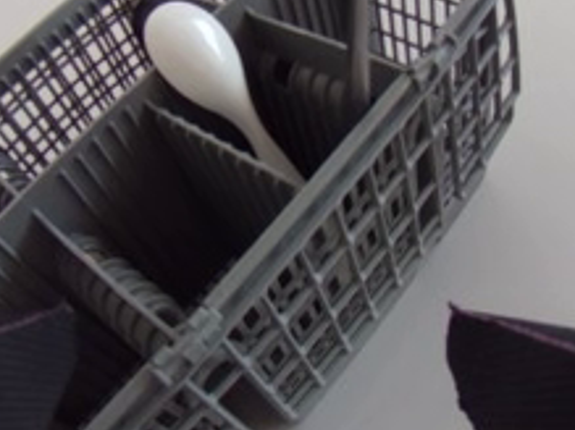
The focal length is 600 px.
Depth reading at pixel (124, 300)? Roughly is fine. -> ~16 centimetres
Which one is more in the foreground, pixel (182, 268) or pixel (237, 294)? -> Pixel (237, 294)
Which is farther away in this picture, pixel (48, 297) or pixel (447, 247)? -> Pixel (447, 247)
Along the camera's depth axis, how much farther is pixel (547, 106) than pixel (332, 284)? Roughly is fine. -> ~10 centimetres
